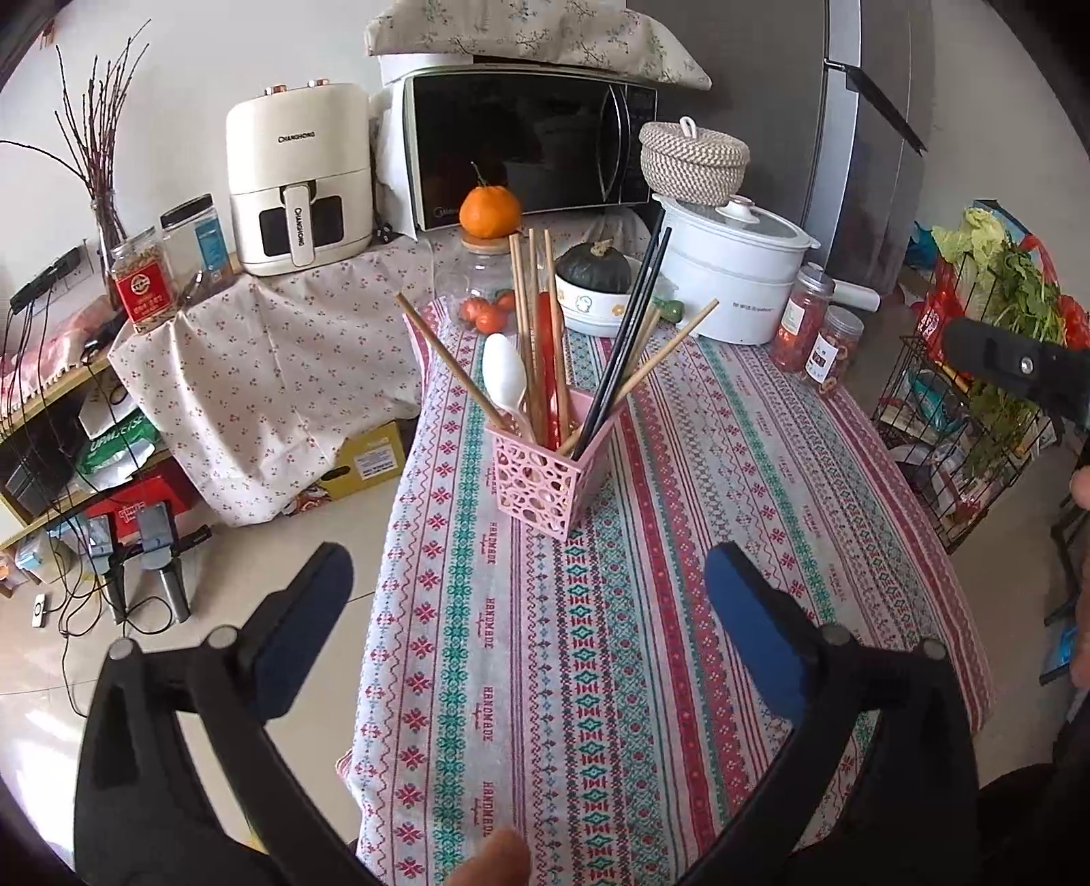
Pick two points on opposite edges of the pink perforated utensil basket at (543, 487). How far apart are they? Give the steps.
Real size ≈ 8.8 cm
Opposite edges: (495, 486), (603, 473)
Apparent size = √((603 − 495)² + (486 − 473)²) = 109 px
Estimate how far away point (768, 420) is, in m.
0.442
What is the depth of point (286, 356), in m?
0.581
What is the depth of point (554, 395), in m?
0.328
